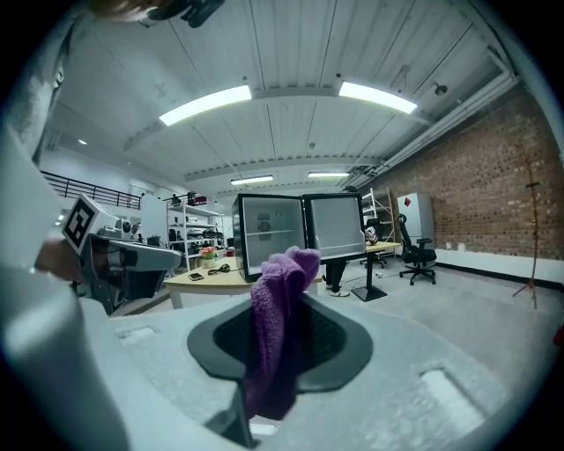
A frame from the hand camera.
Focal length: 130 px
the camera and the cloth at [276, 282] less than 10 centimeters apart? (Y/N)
Y.
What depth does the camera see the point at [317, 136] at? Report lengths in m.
2.363 meters.
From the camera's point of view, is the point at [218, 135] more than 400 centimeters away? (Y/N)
N.
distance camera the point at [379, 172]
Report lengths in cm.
323.7 centimeters.
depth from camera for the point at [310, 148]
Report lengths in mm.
2771 millimeters.
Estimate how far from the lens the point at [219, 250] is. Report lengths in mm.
3994 millimeters.
